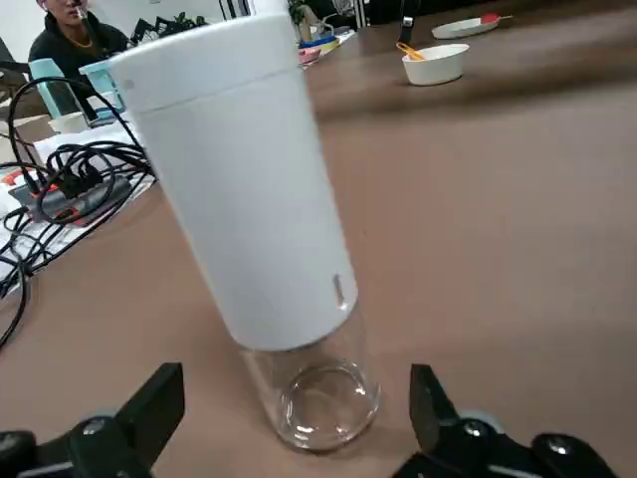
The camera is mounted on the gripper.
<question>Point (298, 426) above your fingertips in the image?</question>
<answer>no</answer>
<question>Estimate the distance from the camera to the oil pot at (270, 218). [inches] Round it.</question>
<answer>5 inches</answer>
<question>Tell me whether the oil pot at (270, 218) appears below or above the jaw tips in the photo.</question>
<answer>above</answer>
